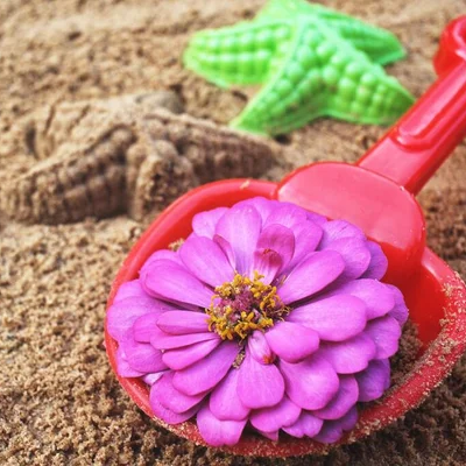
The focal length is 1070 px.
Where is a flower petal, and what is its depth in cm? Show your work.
Location: (332, 317)
Edge pixels: (287, 317), (366, 319)
Size in pixels = √((366 - 287)² + (319 - 317)²) = 79 px
Physical size ≈ 2.2 cm
Depth = focal length · physical size / size in pixels = 1070 · 2.2 / 79 = 29.8 cm
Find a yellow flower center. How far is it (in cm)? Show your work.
Location: (244, 306)
Edge pixels: (207, 320), (277, 296)
Size in pixels = √((277 - 207)² + (320 - 296)²) = 74 px
Physical size ≈ 2.1 cm
Depth = focal length · physical size / size in pixels = 1070 · 2.1 / 74 = 30.4 cm
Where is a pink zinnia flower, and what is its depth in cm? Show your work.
Location: (261, 324)
Edge pixels: (112, 336), (406, 312)
Size in pixels = √((406 - 112)² + (336 - 312)²) = 295 px
Physical size ≈ 8.5 cm
Depth = focal length · physical size / size in pixels = 1070 · 8.5 / 295 = 30.8 cm
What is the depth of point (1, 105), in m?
0.458
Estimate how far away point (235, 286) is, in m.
0.312
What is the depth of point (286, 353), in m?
0.296
